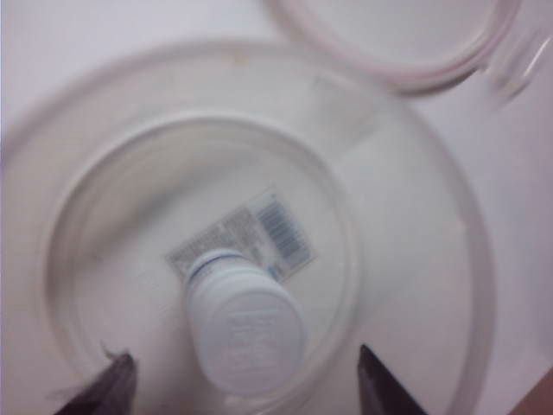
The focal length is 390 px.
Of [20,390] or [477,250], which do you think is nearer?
[20,390]

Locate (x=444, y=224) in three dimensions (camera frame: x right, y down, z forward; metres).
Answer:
(0.085, 0.008, 0.209)

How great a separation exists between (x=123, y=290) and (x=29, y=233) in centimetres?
4.2

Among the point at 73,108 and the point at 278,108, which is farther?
the point at 278,108

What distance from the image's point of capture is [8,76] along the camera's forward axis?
148 millimetres

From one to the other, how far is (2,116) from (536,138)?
0.262 metres

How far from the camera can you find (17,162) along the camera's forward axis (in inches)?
5.92

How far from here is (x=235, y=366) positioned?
10.8 centimetres

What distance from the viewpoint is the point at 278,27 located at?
17.8 centimetres

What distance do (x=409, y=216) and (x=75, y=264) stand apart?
15.5 centimetres

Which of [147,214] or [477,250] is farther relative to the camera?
[477,250]

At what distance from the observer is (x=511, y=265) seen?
0.223m

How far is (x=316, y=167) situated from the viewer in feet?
0.609

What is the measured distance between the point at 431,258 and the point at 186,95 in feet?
0.481

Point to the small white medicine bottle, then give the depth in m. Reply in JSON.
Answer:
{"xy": [246, 332], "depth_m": 0.109}

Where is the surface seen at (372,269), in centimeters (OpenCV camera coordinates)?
(4.5, 3.1, 19.7)

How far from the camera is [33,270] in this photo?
0.153 metres

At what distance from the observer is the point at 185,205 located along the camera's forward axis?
0.550ft
